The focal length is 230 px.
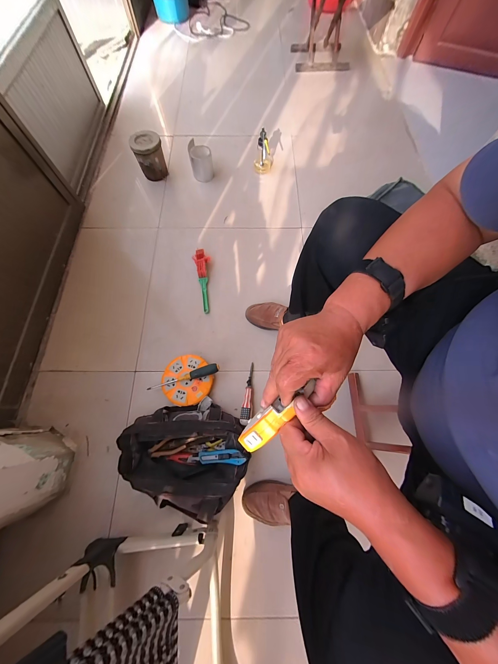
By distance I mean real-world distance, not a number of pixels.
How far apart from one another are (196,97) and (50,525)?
6.282ft

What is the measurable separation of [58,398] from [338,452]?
814 mm

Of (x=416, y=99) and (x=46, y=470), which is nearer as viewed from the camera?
(x=46, y=470)

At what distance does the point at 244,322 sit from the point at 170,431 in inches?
15.69

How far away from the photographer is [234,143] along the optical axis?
107.1 cm

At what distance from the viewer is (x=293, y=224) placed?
0.920 metres

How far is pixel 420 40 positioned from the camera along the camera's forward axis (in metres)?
1.263

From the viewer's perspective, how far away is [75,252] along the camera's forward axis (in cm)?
88.9

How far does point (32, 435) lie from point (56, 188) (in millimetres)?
837

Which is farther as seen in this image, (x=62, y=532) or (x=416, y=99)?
(x=416, y=99)

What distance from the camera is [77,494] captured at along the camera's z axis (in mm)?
612

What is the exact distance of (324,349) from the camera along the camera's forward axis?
235mm

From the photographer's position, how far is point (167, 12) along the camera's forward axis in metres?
1.376

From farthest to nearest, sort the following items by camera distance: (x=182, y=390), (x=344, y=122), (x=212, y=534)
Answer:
(x=344, y=122) > (x=182, y=390) > (x=212, y=534)

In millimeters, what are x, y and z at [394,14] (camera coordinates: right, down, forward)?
(704, -1536, 1089)

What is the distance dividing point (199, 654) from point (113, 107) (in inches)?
85.74

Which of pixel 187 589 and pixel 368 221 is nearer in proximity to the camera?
pixel 368 221

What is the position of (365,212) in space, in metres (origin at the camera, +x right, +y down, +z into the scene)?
(0.169, -0.173, 0.326)

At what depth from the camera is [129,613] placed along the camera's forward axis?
1.155 feet

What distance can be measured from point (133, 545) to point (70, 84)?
1.704 m

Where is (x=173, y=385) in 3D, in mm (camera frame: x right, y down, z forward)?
(-233, 166, 692)

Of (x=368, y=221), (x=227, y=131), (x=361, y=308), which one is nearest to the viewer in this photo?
(x=361, y=308)

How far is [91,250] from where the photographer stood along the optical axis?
90.2 cm
